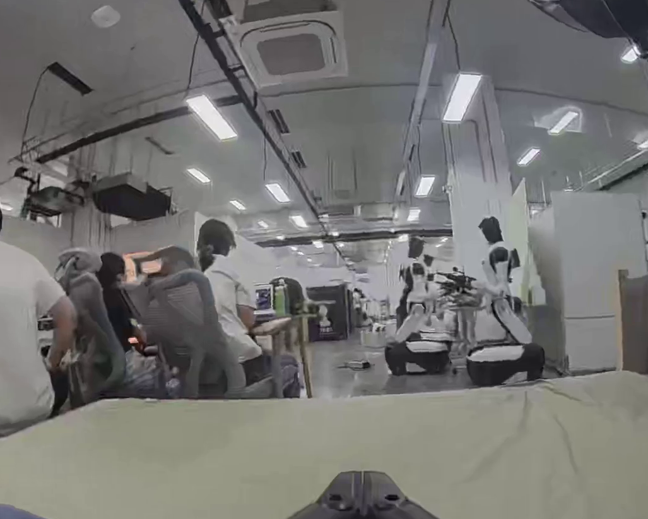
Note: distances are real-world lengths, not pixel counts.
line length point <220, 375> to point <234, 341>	0.16 metres
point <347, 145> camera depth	8.17 metres
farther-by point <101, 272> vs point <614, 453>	1.22 metres
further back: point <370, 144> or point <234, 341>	Point <370, 144>
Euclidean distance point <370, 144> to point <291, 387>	7.25 metres
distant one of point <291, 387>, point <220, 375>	Point <291, 387>
